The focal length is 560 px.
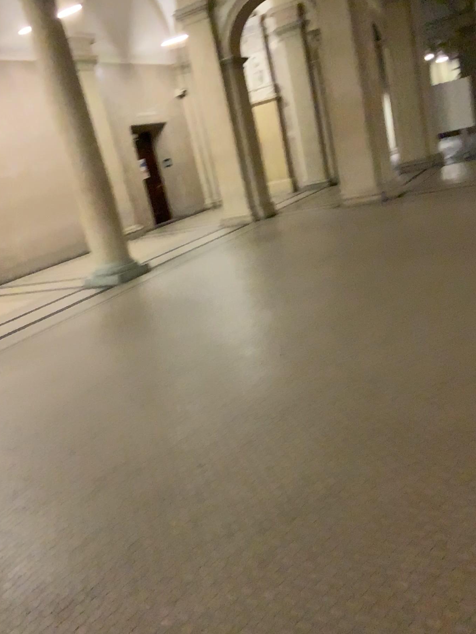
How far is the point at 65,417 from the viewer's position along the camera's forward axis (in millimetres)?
3671

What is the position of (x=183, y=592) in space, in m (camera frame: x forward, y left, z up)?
(1.93, 0.19, -0.94)

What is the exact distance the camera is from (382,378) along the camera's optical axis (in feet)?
10.5

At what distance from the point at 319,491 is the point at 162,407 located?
144cm

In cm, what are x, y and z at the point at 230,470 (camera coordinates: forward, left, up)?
(262, 4, -71)

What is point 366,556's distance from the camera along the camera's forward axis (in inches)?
75.2

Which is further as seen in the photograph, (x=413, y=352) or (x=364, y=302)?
(x=364, y=302)

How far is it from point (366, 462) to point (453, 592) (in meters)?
0.77

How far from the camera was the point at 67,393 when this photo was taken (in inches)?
161

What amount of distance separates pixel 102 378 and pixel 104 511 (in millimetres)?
1862

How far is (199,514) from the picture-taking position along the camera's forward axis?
2.34m

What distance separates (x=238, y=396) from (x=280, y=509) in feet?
3.92

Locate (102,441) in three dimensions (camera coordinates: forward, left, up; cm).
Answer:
(321, 78, -71)

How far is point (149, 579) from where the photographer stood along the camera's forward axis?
2032 mm

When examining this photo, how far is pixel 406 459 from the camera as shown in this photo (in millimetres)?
2387

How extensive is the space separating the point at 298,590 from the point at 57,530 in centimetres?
116

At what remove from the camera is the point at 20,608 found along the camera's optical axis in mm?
2030

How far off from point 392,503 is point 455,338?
1687 millimetres

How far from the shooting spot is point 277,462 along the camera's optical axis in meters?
2.59
